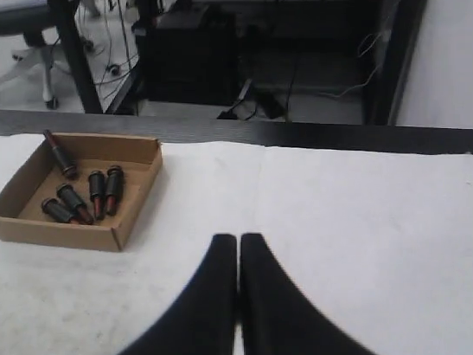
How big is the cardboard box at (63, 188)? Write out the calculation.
Real size ≈ 16.7 cm
Endpoints: (8, 183), (147, 196)
Size in the image = √((147 - 8)² + (196 - 183)²) = 140 px
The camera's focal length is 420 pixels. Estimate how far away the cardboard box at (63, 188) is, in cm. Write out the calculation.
Depth = focal length · real size / size in the image = 420 · 16.7 / 140 = 50.1 cm
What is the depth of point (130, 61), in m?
2.17
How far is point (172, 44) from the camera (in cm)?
189.1
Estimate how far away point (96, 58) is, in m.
2.21
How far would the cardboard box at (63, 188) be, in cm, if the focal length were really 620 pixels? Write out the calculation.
Depth = focal length · real size / size in the image = 620 · 16.7 / 140 = 74.0 cm
